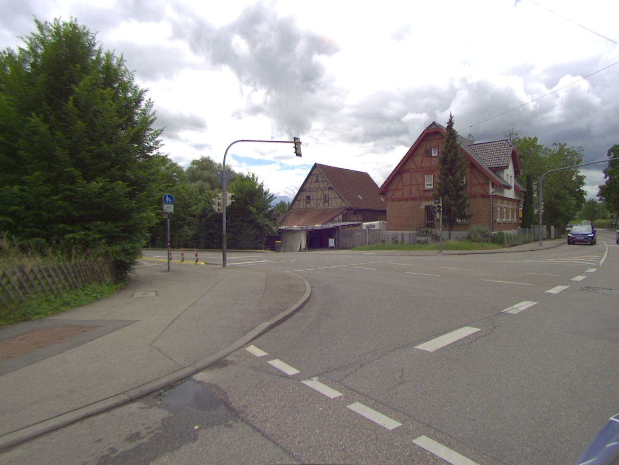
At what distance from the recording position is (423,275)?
1266 cm

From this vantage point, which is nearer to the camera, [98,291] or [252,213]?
[98,291]

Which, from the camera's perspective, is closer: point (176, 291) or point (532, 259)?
point (176, 291)

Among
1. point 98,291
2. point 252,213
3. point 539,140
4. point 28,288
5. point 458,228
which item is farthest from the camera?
point 539,140

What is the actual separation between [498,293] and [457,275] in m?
3.67

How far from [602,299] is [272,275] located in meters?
8.49

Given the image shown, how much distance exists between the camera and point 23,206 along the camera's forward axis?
10.5 metres

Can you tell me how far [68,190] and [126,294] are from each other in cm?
350

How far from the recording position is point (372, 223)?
145 feet

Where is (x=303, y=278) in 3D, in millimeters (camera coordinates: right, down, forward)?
(-162, 1300, 11421)

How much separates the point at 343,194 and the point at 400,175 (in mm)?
14326

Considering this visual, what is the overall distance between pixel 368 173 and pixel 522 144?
2509 centimetres

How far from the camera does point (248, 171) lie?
38838 millimetres

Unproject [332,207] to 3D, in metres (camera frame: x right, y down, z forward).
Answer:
(3.07, -3.15, 51.12)

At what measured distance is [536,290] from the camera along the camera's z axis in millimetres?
8956

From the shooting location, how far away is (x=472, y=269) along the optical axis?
14.3 metres

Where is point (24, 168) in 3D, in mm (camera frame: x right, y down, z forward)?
(-7647, -1642, 10386)

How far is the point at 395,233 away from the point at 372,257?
1468 centimetres

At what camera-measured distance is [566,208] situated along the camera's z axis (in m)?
45.6

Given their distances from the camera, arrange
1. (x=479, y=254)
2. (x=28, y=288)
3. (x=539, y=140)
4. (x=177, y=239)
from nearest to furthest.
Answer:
(x=28, y=288)
(x=479, y=254)
(x=539, y=140)
(x=177, y=239)

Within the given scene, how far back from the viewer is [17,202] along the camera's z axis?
10.1 metres

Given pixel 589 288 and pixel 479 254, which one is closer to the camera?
pixel 589 288

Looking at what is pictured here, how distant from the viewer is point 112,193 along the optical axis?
1029 centimetres
